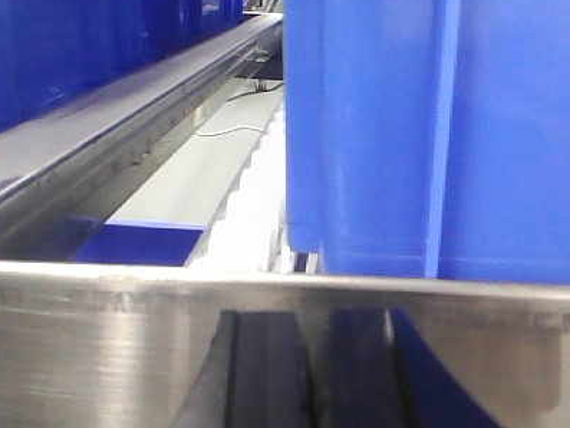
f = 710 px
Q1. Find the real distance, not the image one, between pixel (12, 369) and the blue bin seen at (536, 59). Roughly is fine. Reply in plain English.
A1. About 0.16 metres, straight-line.

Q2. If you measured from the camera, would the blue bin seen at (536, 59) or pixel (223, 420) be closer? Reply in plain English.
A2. Pixel (223, 420), by the look of it.

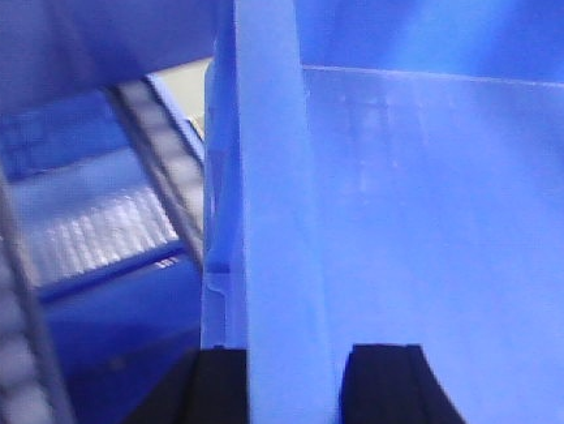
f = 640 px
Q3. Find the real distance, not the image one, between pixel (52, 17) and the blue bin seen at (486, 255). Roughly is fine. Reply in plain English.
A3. About 0.37 metres, straight-line.

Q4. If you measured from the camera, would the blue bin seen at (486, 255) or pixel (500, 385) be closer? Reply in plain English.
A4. Pixel (500, 385), by the look of it.

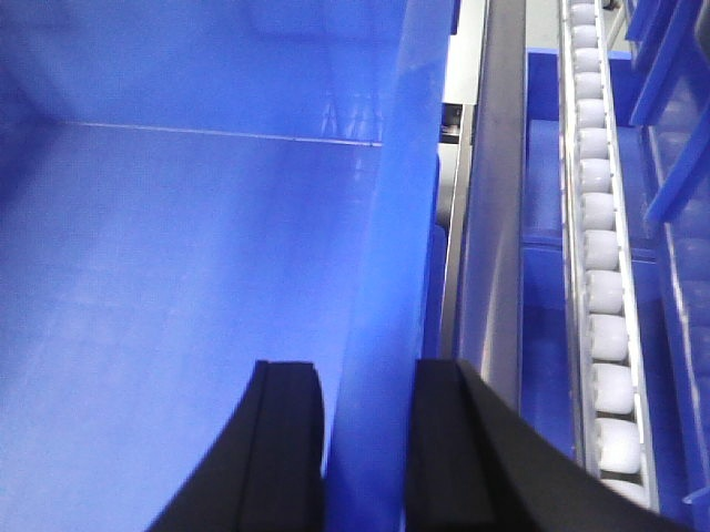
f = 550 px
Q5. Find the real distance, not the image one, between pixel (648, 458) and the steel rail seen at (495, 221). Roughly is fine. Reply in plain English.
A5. About 0.17 metres, straight-line.

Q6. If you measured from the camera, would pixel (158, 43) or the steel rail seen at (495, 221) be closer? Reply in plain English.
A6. Pixel (158, 43), by the look of it.

